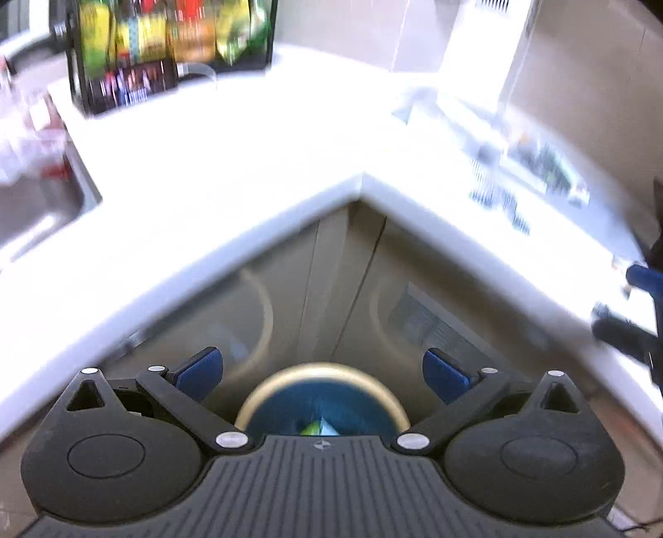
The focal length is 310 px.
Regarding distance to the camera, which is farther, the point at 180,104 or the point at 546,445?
the point at 180,104

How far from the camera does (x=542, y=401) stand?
0.222 ft

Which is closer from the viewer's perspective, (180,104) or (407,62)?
(180,104)

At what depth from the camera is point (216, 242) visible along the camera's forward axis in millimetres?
220

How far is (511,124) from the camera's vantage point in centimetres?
62.3

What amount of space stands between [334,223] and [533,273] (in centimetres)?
23.3

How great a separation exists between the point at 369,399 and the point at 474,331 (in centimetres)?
24.6

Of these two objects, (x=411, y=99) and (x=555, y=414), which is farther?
(x=411, y=99)

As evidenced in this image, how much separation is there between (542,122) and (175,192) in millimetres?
822

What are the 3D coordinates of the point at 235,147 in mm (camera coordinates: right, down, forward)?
(-98, -140, 307)

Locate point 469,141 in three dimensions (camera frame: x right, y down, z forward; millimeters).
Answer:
(220, -207, 405)

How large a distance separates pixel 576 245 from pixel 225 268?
0.397 m

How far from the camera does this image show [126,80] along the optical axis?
35.9 centimetres

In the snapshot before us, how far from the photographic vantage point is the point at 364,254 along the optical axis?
0.421 meters

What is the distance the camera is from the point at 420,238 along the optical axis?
341 mm

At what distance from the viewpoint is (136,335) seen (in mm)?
213

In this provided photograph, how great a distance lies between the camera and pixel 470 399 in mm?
75
